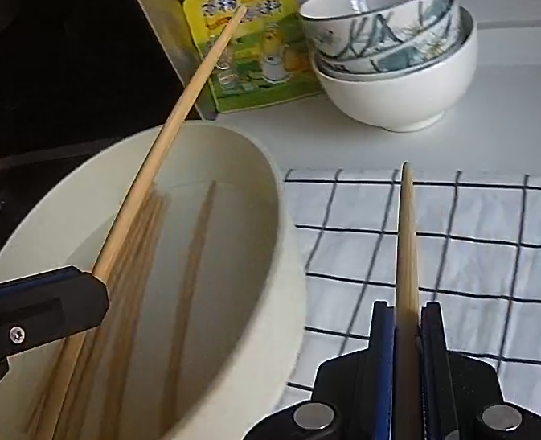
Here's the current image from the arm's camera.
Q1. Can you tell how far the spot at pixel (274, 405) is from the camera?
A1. Roughly 274 mm from the viewpoint.

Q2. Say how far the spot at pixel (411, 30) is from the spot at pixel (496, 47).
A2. The distance is about 151 mm.

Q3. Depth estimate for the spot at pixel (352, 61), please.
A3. About 333 mm from the camera.

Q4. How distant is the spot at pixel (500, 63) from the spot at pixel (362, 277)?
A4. Just about 257 mm.

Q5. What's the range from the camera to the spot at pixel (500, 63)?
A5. It's 411 mm away.

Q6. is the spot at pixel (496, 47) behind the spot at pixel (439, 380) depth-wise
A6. Yes

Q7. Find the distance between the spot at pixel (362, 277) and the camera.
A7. Approximately 319 mm.

